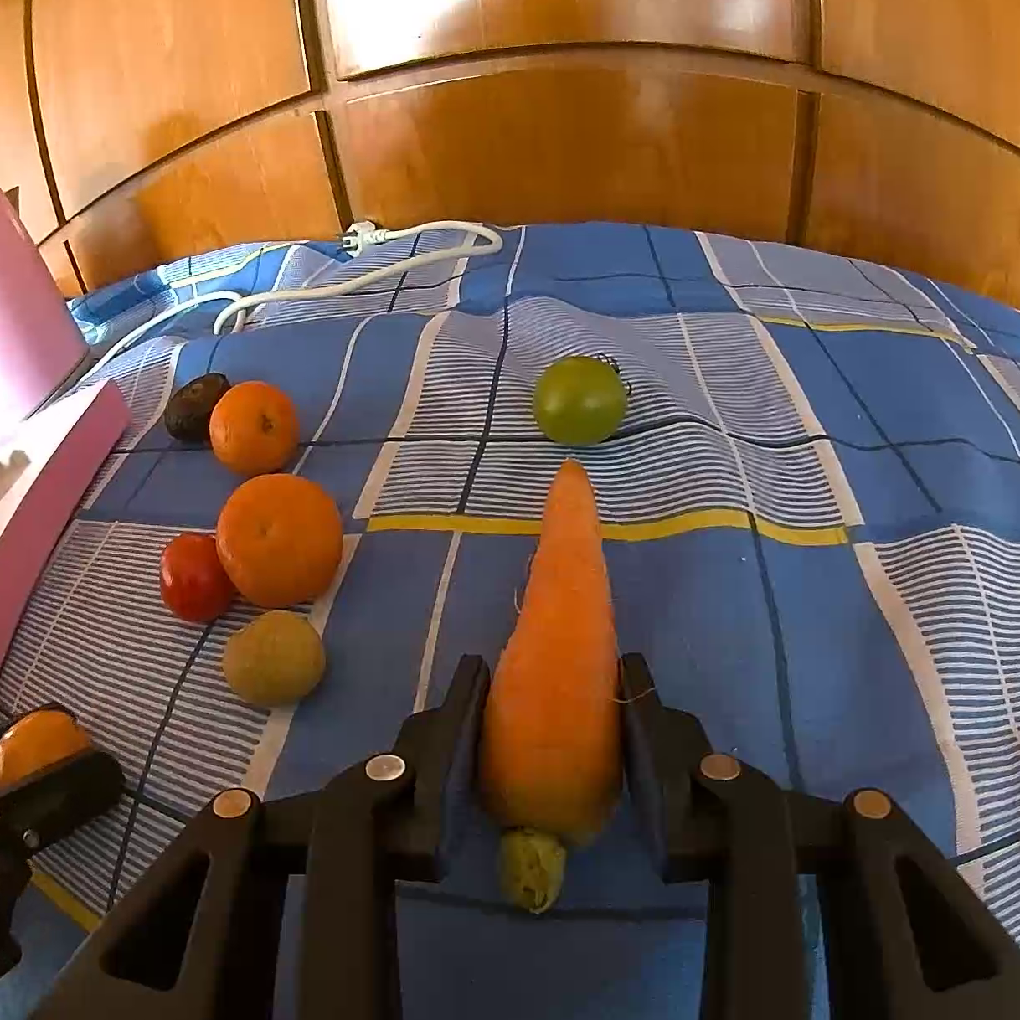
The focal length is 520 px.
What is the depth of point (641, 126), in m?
0.304
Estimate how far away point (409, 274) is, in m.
0.304
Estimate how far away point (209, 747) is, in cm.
11.0
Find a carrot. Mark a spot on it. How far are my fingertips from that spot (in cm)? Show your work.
Where the fingertips would meet: pixel (553, 673), depth: about 12.9 cm
Carrot: pixel (561, 616), depth: about 11.2 cm
Ahead = object depth - fingertip depth = 11.2 - 12.9 = -1.7 cm
Right of the fingertips: about 0.2 cm
Down from the fingertips: about -1.8 cm
Straight-line distance = sqrt(ahead^2 + right^2 + down^2) = sqrt((-1.7)^2 + 0.2^2 + (-1.8)^2) = 2.5 cm
